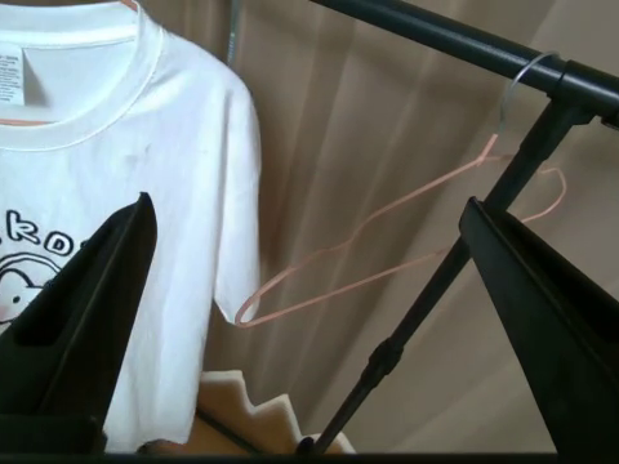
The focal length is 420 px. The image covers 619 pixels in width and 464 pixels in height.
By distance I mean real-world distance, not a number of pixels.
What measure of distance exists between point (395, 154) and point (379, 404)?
0.699 meters

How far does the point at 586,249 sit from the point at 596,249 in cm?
1.1

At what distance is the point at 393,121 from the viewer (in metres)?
0.624

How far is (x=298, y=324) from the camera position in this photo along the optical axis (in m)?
0.993

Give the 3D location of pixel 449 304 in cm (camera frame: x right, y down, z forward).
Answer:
(25.8, 13.5, 79.9)

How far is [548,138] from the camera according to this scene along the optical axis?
0.324m

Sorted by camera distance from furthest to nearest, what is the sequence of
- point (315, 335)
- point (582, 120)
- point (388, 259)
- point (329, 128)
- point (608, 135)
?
point (315, 335) > point (388, 259) > point (329, 128) > point (608, 135) > point (582, 120)

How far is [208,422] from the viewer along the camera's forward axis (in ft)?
3.976

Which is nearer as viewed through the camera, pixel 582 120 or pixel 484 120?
pixel 582 120

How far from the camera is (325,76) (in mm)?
601

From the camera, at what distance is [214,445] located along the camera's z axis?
3.870 ft

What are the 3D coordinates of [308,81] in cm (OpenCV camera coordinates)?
(-0.1, -22.4, 62.9)

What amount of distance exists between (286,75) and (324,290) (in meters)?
0.457

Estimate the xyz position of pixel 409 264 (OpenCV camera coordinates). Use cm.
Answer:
(16.3, 5.4, 70.7)

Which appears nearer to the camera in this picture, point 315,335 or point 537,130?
point 537,130

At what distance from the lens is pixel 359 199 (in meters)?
0.729

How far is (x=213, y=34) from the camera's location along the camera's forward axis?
629 millimetres

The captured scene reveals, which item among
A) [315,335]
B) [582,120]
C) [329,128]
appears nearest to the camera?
[582,120]

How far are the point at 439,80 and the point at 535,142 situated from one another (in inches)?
10.38

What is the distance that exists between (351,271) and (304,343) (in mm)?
330

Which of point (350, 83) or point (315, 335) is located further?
point (315, 335)

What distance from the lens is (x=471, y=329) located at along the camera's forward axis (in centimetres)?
77.0

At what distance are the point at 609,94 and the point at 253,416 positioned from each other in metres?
1.235
